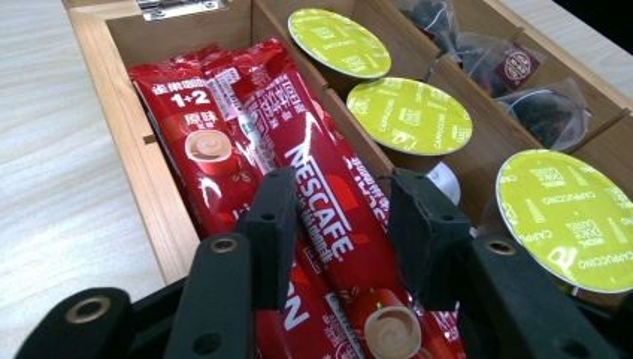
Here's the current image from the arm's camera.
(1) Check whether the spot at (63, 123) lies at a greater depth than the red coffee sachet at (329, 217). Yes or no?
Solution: yes
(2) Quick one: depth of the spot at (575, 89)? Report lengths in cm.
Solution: 17.3 centimeters
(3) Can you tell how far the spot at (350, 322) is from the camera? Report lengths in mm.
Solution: 90 millimeters
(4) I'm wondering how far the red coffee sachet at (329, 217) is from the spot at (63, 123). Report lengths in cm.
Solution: 18.4 centimeters
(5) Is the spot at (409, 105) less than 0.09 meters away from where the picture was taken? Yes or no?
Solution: no
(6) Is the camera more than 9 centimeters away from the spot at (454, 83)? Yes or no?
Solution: yes
